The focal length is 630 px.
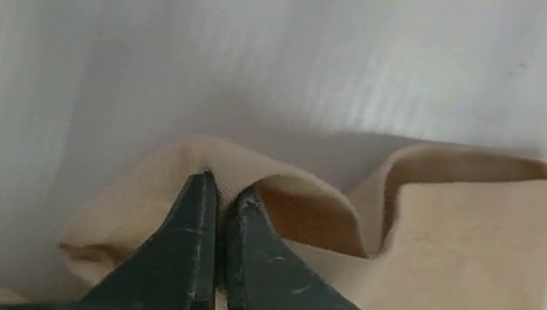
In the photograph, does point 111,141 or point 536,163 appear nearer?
point 111,141

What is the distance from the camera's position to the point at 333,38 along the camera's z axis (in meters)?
0.189

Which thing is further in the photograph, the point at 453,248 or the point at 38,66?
the point at 453,248

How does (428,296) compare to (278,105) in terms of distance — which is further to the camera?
(428,296)

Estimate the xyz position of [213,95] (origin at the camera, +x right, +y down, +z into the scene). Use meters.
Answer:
(-0.018, -0.018, 0.188)

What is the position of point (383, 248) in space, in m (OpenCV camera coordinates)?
(0.034, 0.029, 0.207)

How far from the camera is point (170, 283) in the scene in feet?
0.285

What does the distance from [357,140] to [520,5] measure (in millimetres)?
65

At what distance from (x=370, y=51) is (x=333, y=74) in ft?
0.043

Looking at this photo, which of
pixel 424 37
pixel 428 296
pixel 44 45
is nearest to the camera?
pixel 44 45

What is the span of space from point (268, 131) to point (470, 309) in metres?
0.096

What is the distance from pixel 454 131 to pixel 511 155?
2.1 cm

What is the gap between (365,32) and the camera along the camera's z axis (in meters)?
0.191

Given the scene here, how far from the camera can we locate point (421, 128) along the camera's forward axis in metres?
0.204

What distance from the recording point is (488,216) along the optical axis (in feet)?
0.702

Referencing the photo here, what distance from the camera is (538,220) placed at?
0.219 metres

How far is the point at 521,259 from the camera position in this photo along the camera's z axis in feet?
0.732

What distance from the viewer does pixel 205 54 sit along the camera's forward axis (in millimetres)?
183

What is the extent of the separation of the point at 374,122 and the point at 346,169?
0.057 feet

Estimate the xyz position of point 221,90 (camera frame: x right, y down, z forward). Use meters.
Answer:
(-0.016, -0.019, 0.188)

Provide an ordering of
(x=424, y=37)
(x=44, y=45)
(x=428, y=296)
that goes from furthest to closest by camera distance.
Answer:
1. (x=428, y=296)
2. (x=424, y=37)
3. (x=44, y=45)

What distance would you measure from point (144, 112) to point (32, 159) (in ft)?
0.120

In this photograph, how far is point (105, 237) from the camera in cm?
18.5
